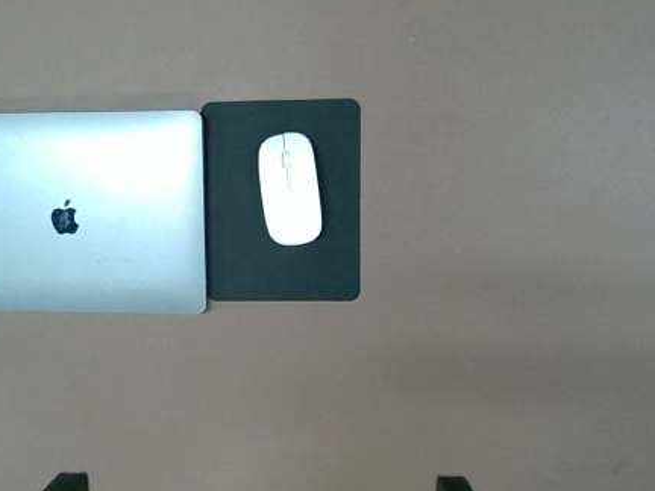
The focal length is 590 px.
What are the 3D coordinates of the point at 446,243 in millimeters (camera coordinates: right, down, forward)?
(124, -2, 622)

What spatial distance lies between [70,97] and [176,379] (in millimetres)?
322

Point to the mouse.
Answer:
(291, 188)

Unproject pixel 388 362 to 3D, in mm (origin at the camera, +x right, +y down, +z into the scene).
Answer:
(66, 128, 634)

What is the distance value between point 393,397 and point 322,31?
1.282ft

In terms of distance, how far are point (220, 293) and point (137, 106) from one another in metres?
0.21

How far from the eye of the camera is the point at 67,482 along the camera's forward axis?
0.445 feet

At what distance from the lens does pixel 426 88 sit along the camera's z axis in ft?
2.00

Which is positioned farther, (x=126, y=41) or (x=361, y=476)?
(x=361, y=476)

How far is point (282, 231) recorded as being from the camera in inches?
23.70

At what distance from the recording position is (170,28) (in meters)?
0.60

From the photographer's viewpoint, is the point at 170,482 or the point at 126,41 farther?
the point at 170,482

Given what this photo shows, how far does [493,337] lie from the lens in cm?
63.0

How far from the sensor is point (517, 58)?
1.986ft

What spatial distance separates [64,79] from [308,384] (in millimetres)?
414

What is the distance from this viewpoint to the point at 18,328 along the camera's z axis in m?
0.63

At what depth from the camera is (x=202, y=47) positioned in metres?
0.61
